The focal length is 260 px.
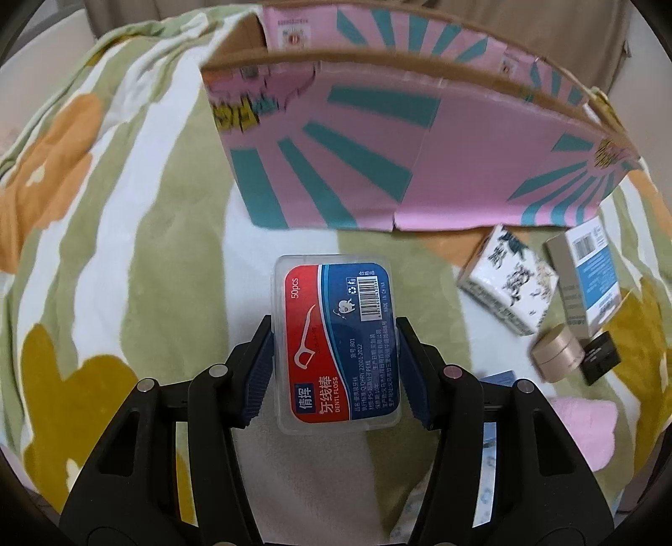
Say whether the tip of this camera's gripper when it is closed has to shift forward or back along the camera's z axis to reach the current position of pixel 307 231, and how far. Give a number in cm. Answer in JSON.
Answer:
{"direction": "forward", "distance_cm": 3.3}

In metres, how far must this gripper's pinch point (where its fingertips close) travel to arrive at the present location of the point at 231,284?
0.067

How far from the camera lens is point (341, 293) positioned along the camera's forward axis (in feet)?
0.348

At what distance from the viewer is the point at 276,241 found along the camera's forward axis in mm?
159

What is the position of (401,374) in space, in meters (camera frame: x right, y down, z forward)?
(0.027, 0.045, 0.097)

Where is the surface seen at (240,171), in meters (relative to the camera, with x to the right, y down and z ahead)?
(-0.047, -0.045, 0.116)

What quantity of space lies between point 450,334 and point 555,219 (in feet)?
0.457

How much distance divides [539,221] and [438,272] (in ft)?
0.330

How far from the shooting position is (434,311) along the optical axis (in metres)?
0.143

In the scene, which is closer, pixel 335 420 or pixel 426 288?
pixel 335 420

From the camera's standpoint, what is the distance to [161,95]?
244mm

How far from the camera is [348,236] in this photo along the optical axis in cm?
16.3

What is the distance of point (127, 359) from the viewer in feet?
0.379

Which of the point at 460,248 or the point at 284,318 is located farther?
the point at 460,248

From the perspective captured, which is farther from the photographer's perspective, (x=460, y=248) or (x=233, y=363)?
(x=460, y=248)

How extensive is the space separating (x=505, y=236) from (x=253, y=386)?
0.534 ft

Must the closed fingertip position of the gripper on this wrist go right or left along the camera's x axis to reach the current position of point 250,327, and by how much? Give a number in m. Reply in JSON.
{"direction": "left", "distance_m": 0.047}

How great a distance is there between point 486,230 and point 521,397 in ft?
0.440

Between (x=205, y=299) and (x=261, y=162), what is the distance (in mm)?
85

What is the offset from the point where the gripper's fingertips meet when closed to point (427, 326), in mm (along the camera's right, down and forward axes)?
(52, 1, 8)

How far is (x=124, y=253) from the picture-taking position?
0.150 meters

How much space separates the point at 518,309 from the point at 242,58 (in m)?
0.183

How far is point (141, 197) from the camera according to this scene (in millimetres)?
174

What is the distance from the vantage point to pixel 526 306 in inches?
4.98

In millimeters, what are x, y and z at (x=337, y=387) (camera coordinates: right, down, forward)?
(0, 48, 94)
